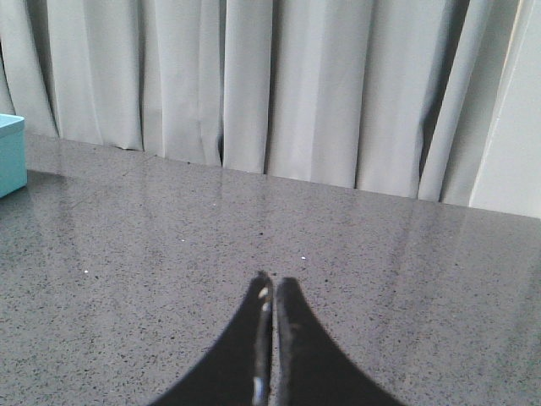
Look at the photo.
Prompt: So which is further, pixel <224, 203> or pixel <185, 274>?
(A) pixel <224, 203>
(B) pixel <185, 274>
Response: (A)

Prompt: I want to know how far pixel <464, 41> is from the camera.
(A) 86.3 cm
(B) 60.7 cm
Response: (B)

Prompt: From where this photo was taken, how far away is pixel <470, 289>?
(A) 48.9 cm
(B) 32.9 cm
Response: (A)

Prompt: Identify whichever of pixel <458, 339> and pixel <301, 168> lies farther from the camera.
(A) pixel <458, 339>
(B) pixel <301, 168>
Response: (B)

